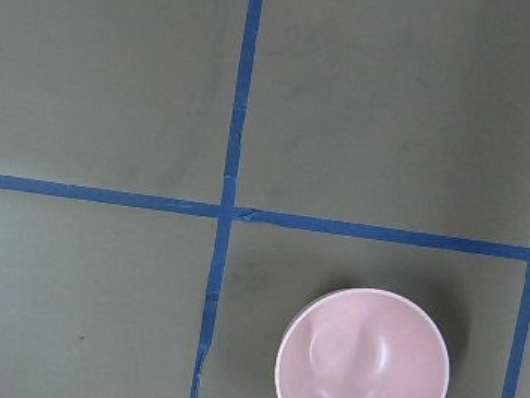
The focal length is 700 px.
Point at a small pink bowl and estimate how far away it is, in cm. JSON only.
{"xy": [362, 356], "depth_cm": 52.9}
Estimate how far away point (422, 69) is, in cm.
50.5
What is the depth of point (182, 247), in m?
0.520
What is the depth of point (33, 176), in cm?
51.2
